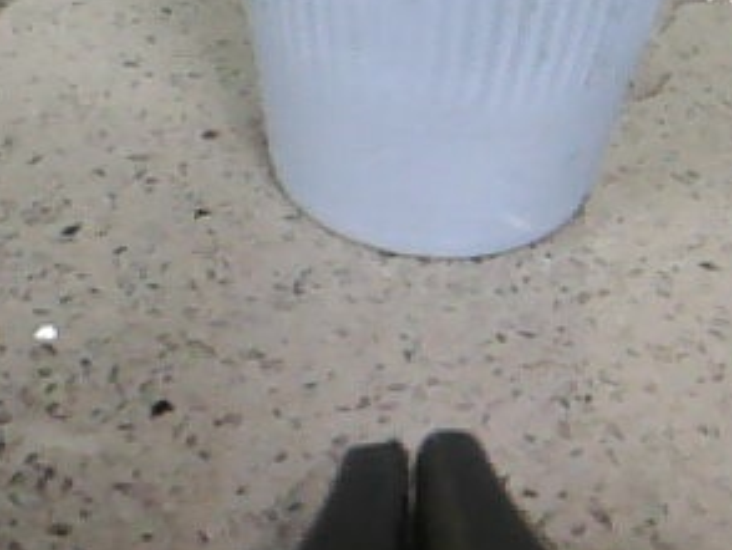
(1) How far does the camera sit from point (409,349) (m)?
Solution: It's roughly 0.186 meters from the lens.
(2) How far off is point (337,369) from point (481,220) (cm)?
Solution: They're about 3.2 centimeters apart.
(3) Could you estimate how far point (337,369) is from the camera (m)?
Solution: The camera is 0.182 meters from point (337,369).
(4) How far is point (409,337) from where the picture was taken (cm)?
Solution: About 18.7 centimeters.
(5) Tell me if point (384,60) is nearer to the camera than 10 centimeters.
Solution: No.
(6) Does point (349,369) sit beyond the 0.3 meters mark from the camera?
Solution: No.
